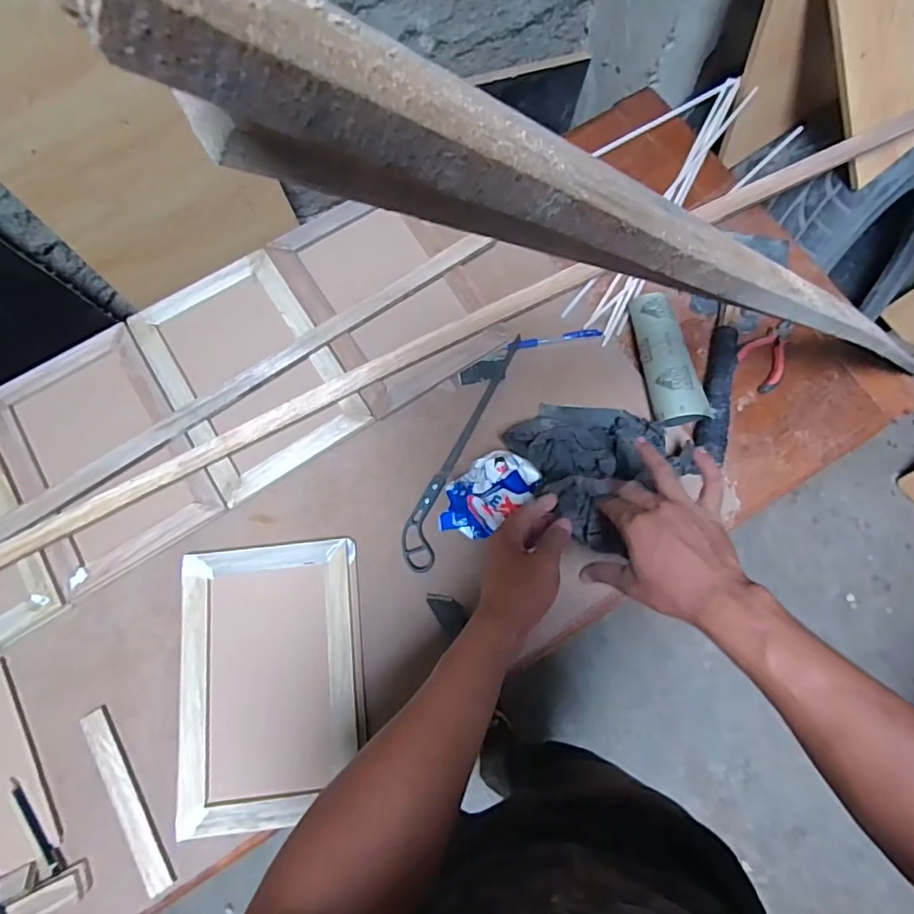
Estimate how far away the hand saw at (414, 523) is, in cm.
69.4
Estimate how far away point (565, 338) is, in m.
0.719
